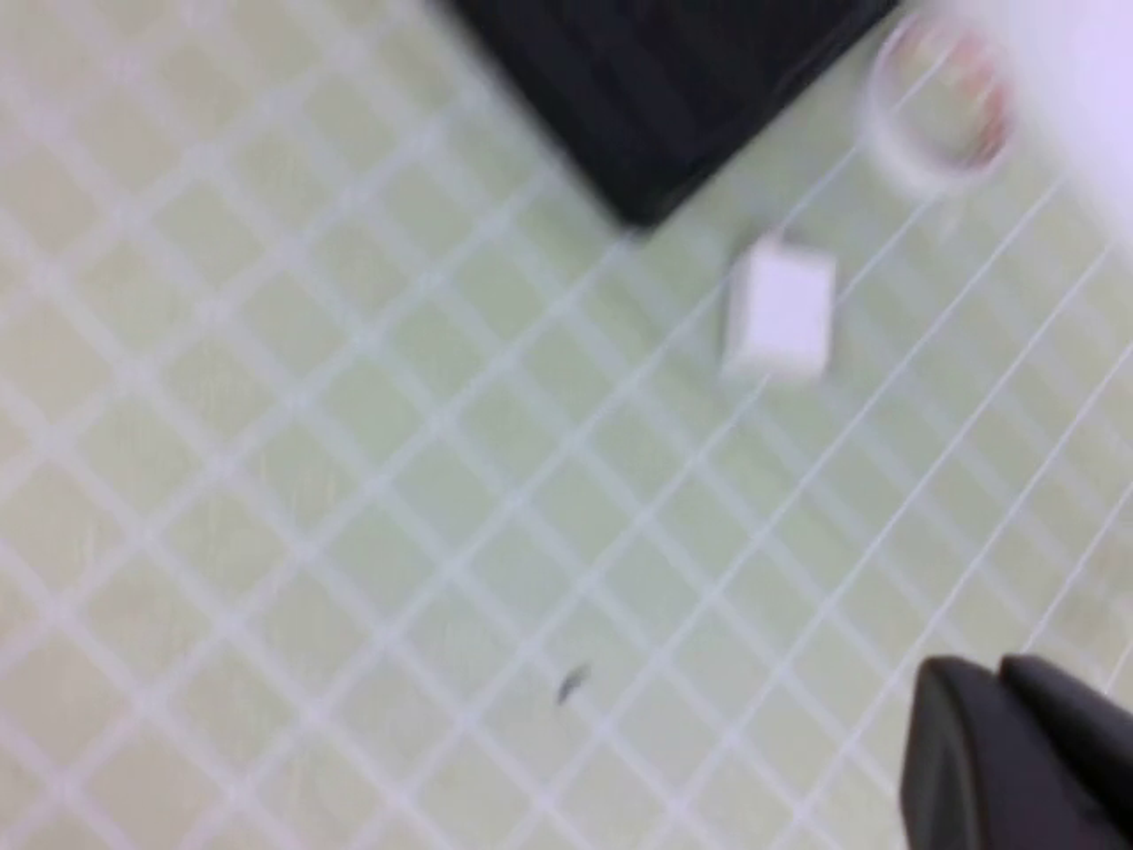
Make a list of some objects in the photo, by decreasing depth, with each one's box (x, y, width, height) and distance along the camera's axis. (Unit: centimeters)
1. white tape roll: [864, 14, 149, 184]; 59.7 cm
2. white box: [724, 236, 113, 146]; 51.0 cm
3. small dark object: [446, 0, 452, 225]; 49.8 cm
4. small dark object: [556, 664, 35, 41]; 47.4 cm

